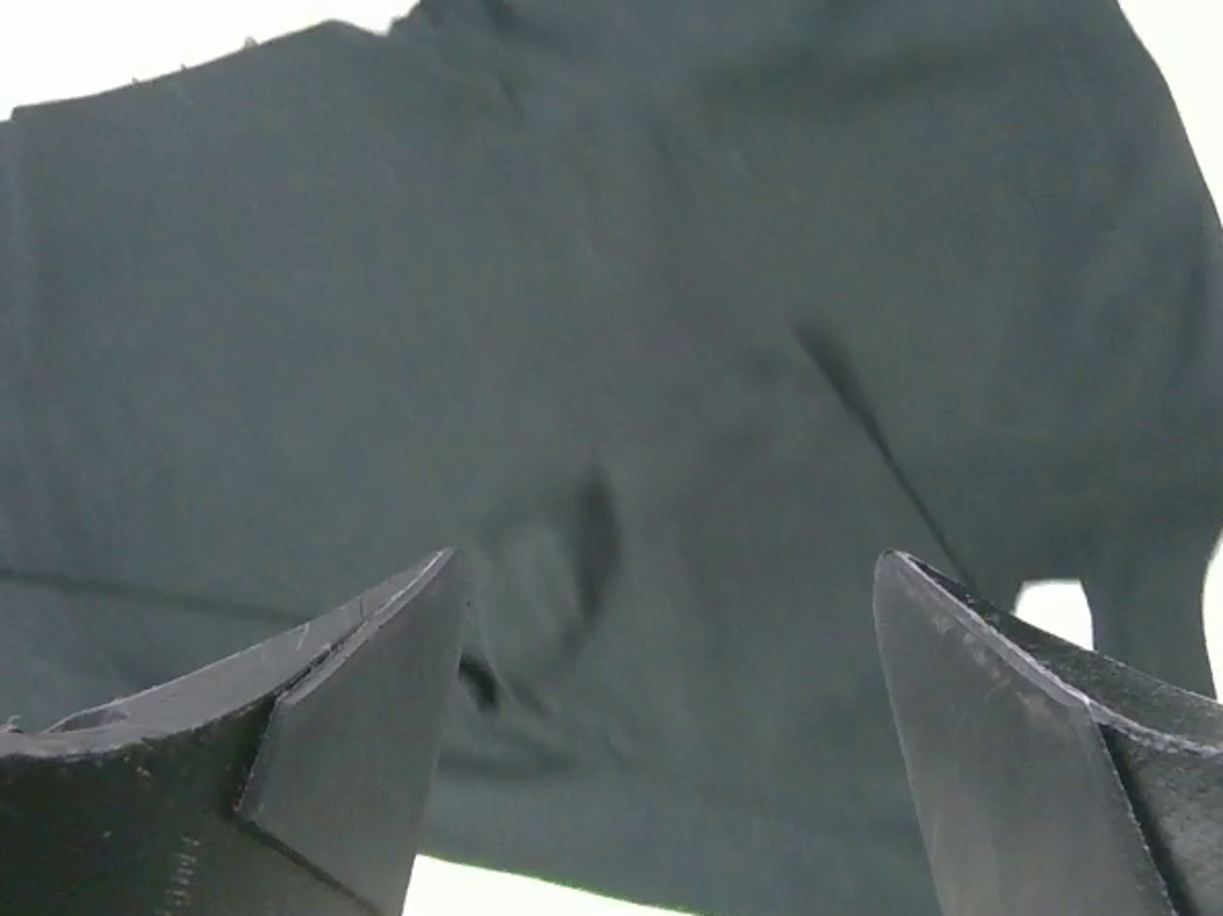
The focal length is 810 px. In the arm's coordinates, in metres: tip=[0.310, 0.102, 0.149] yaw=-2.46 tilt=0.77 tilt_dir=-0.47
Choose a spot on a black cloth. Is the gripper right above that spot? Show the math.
Black cloth: pixel (674, 291)
Where the gripper would land: (824, 457)
Offset right in the image ≈ -0.053 m
Offset up in the image ≈ 0.056 m
Image right, in the arm's axes = (cos(yaw), sin(yaw)) = (cos(-2.46), sin(-2.46)) = (-0.777, -0.630)
Image up, in the arm's axes = (-sin(yaw), cos(yaw)) = (0.630, -0.777)
Move = offset right × image right + offset up × image up = -0.053 × (-0.777, -0.630) + 0.056 × (0.630, -0.777) = (0.076, -0.010) m
Target = tip + move = (0.310, 0.102) + (0.076, -0.010) = (0.386, 0.092) m
Length of the move = √(0.076² + (-0.010)²) = 0.077 m
Lined up (within 0.02 m)? 0.077 ≥ 0.02, so no
